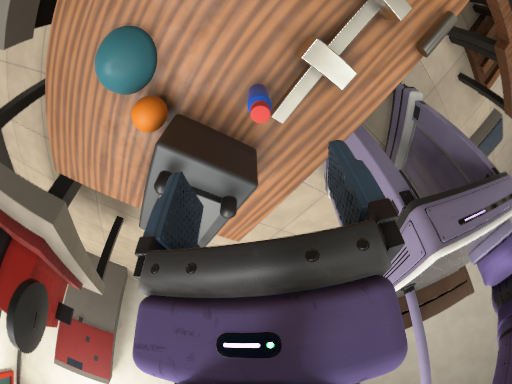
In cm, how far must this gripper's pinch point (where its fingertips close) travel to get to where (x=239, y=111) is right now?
21.0

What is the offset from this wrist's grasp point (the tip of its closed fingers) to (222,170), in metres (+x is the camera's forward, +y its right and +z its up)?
(0.135, -0.047, 0.020)

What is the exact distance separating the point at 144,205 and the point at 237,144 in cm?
19.8

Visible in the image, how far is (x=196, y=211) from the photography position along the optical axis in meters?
0.136

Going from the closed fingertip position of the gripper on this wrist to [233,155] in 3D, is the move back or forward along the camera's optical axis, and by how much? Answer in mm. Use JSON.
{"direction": "forward", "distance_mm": 168}

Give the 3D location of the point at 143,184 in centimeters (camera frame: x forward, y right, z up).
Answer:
(41.1, -26.4, 1.8)

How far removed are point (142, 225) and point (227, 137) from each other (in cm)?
25.0

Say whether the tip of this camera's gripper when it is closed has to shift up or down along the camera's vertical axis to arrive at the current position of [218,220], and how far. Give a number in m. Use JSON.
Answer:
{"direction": "down", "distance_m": 0.061}

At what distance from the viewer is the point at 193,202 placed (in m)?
0.134

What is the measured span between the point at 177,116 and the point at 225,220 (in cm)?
19.6

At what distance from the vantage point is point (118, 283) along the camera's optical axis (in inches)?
100.73

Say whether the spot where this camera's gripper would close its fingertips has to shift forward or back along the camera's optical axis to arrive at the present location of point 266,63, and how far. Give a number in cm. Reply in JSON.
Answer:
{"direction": "forward", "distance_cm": 11.3}

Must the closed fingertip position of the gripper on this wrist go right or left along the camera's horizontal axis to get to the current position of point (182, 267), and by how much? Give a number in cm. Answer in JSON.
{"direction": "left", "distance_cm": 2.9}

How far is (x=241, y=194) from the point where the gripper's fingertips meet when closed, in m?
0.168

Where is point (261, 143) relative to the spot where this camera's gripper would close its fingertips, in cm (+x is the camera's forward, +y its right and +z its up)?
(21.6, 0.9, 7.7)

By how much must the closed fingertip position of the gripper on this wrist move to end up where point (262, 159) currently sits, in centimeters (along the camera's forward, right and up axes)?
(24.3, 1.1, 5.2)

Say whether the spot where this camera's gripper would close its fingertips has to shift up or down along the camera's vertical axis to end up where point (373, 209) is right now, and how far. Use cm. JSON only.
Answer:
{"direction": "down", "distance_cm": 1.7}

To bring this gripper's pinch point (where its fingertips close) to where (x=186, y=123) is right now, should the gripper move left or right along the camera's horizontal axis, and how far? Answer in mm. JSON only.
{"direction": "left", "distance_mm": 111}

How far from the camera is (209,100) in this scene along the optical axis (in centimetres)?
28.4

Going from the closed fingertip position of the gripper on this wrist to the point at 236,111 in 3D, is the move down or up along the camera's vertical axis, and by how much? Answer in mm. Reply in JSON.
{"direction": "up", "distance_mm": 121}
